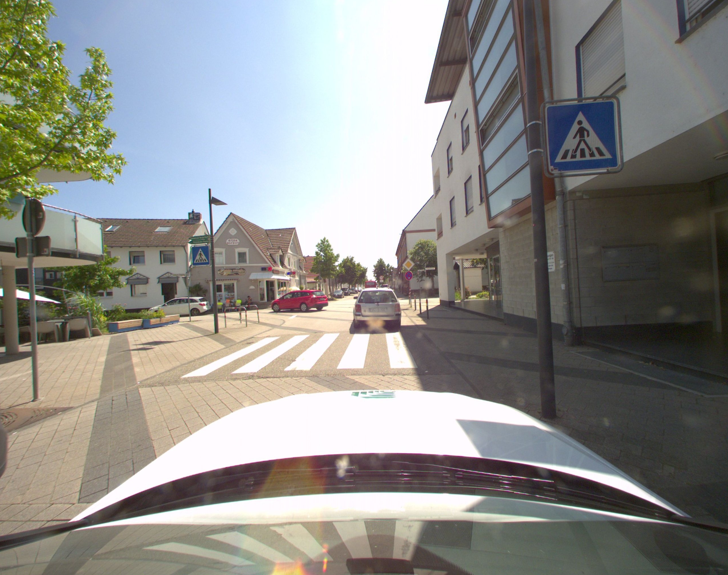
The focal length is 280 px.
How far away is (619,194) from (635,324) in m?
2.67

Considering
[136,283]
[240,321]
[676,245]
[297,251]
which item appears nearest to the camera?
[676,245]

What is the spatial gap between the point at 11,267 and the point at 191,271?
62.1ft

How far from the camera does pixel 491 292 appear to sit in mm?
13994

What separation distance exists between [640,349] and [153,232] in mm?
34168

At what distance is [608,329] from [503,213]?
372cm

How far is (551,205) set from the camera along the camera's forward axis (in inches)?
243

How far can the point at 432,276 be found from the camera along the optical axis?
33194mm

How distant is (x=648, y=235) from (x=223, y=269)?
27.8 metres

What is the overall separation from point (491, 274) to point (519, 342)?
28.2 ft

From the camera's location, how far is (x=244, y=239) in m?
27.2

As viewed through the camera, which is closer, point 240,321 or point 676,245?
point 676,245

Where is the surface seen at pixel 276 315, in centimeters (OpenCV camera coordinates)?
(-540, 172, 1705)

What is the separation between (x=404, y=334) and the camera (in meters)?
8.45

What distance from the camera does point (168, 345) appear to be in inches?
339

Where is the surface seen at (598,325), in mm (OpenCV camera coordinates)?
(4855, 785, 5601)

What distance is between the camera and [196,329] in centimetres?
1244

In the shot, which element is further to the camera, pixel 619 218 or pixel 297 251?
pixel 297 251

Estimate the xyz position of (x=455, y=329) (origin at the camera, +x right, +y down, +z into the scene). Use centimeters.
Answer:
(283, 130, 853)

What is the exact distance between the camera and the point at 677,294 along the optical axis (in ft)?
18.1

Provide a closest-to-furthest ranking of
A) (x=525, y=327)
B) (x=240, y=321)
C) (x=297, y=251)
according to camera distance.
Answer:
(x=525, y=327) < (x=240, y=321) < (x=297, y=251)

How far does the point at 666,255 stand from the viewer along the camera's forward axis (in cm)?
553

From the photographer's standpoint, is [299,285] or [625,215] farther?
[299,285]
